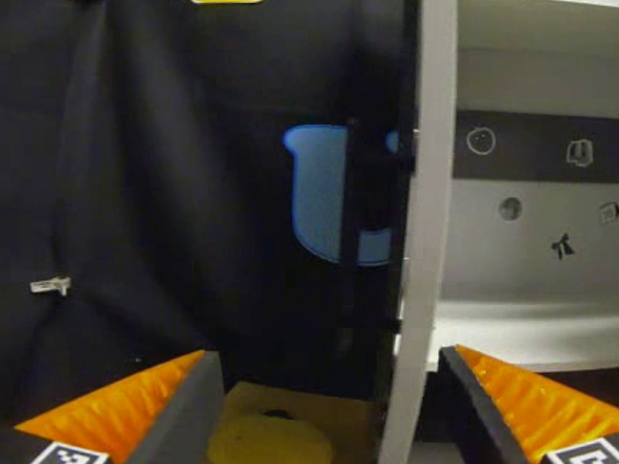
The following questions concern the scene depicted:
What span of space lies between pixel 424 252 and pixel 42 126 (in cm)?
91.3

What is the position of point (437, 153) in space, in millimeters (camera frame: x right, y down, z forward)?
(55, -37, 188)

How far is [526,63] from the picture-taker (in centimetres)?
63.3

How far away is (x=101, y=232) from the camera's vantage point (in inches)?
39.09

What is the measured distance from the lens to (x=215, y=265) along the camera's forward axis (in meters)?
0.990

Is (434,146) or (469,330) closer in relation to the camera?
(434,146)

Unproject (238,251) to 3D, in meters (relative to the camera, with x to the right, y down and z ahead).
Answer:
(-0.151, 0.050, 0.975)

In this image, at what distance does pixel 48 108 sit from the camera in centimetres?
83.0

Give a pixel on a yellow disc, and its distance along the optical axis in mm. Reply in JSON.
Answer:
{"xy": [271, 451], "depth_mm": 709}

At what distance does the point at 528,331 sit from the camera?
0.556 meters

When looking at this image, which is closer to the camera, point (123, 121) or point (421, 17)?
point (421, 17)

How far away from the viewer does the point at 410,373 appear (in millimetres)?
209

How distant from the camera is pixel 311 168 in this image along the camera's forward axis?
91.0 centimetres

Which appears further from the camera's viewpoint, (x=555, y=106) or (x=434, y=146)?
(x=555, y=106)

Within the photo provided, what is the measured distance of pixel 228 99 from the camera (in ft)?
2.943

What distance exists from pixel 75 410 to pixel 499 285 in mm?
727

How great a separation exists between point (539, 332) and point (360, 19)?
727 millimetres

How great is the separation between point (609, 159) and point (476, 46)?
0.310 m
